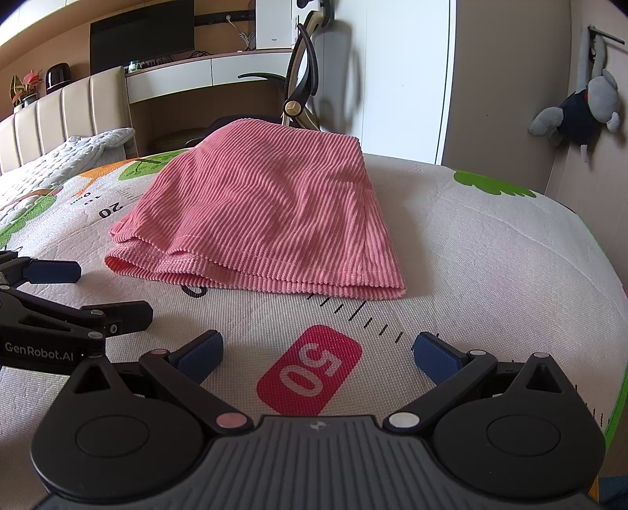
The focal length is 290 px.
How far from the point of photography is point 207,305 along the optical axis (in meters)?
0.176

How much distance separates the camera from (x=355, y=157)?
256 millimetres

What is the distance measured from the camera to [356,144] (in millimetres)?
268

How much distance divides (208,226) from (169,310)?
0.063m

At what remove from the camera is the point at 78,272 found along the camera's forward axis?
18.8cm

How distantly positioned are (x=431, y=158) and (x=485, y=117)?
0.183m

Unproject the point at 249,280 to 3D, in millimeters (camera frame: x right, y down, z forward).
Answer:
(-45, 8, 184)

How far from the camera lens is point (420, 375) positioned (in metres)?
0.138

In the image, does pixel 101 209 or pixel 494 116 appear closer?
pixel 101 209

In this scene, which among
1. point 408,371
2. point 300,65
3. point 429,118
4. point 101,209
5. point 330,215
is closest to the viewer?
point 408,371

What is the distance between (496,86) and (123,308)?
78.7cm

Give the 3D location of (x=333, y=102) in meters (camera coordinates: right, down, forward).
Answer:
(0.057, -0.651, 1.025)

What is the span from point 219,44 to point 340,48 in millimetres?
1132

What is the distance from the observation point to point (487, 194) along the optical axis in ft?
0.965

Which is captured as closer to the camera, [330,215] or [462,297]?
[462,297]

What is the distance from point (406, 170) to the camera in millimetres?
338

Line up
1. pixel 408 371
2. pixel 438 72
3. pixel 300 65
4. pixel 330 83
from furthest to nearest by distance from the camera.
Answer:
pixel 330 83 → pixel 300 65 → pixel 438 72 → pixel 408 371

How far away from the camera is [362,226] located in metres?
0.207

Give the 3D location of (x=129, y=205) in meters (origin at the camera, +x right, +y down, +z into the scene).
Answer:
(-0.222, -0.072, 0.286)

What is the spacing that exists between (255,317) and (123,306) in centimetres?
7.8

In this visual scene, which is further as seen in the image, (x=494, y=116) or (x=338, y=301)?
(x=494, y=116)

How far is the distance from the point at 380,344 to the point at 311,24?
0.961 metres

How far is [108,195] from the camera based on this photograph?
316mm
